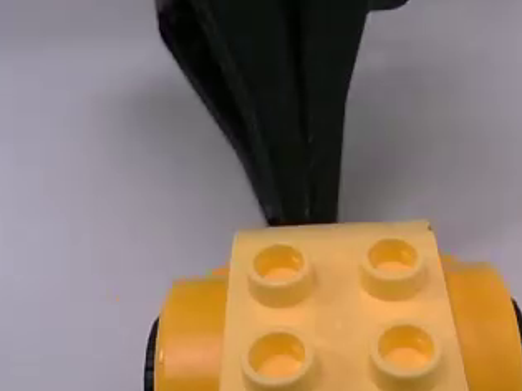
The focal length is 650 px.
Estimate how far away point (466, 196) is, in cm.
16.6
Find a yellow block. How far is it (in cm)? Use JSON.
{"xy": [345, 390], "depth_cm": 8.1}
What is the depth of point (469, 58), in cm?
21.3
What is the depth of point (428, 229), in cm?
9.9
